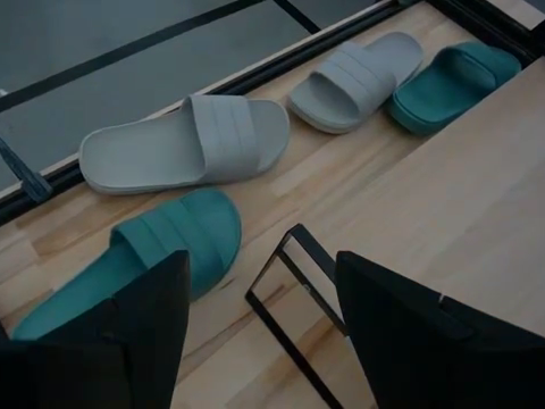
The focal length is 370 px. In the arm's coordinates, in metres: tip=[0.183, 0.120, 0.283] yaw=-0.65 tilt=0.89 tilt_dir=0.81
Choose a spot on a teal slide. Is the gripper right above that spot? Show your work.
Teal slide: pixel (194, 223)
Where the gripper would land: (201, 380)
Gap right in the image ≈ -0.017 m
Gap up in the image ≈ 0.144 m
Image right, in the arm's axes = (cos(yaw), sin(yaw)) = (cos(-0.65), sin(-0.65)) = (0.796, -0.605)
Image up, in the arm's axes = (-sin(yaw), cos(yaw)) = (0.605, 0.796)
Move = gap right * image right + gap up * image up = -0.017 * (0.796, -0.605) + 0.144 * (0.605, 0.796) = (0.074, 0.125) m
Goal = tip + move = (0.183, 0.120) + (0.074, 0.125) = (0.257, 0.245) m
Length of the move = sqrt(0.074^2 + 0.125^2) = 0.145 m
Lined up (within 0.02 m)? 0.145 >= 0.02, so no
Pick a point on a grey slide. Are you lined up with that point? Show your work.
Grey slide: pixel (214, 142)
Where the gripper would land: (201, 380)
Gap right in the image ≈ -0.001 m
Gap up in the image ≈ 0.237 m
Image right, in the arm's axes = (cos(yaw), sin(yaw)) = (cos(-0.65), sin(-0.65)) = (0.796, -0.605)
Image up, in the arm's axes = (-sin(yaw), cos(yaw)) = (0.605, 0.796)
Move = gap right * image right + gap up * image up = -0.001 * (0.796, -0.605) + 0.237 * (0.605, 0.796) = (0.143, 0.189) m
Goal = tip + move = (0.183, 0.120) + (0.143, 0.189) = (0.326, 0.309) m
Length of the move = sqrt(0.143^2 + 0.189^2) = 0.237 m
Lined up (within 0.02 m)? 0.237 >= 0.02, so no
